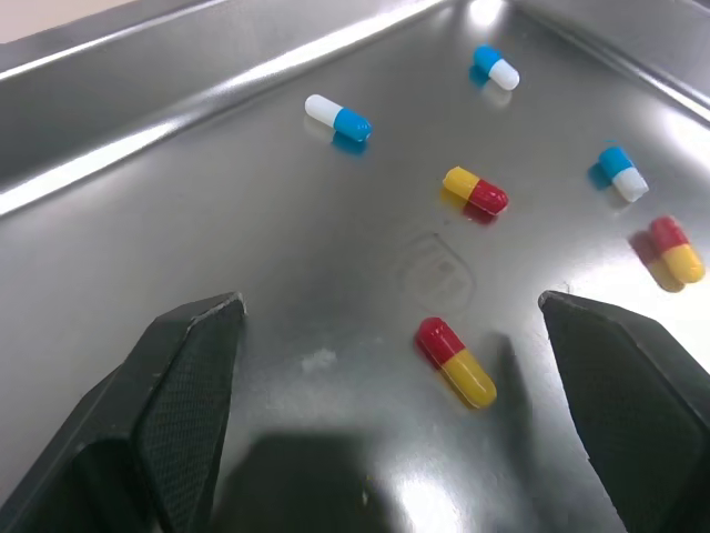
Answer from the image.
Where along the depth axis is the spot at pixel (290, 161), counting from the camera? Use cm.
12.8
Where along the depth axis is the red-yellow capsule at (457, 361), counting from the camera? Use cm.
9.8
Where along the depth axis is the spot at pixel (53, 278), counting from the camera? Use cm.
10.2
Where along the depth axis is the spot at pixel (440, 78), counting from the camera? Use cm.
15.5
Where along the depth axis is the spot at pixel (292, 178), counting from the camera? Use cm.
12.5
